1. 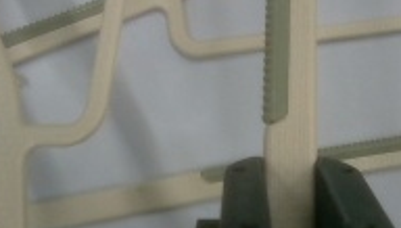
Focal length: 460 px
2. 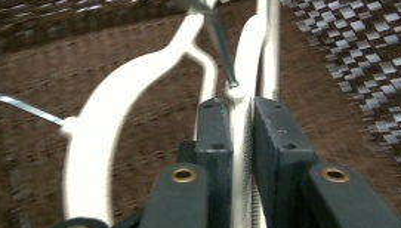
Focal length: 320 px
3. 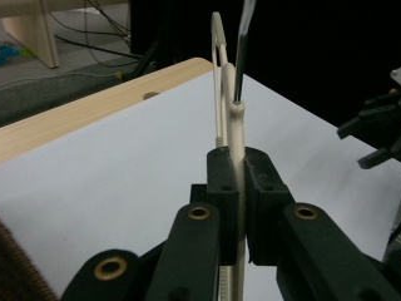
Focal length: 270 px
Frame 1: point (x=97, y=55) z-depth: 18.9 cm.
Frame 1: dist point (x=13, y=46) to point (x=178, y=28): 6.4 cm.
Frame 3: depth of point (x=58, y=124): 50.9 cm.
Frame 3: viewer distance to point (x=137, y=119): 52.1 cm.
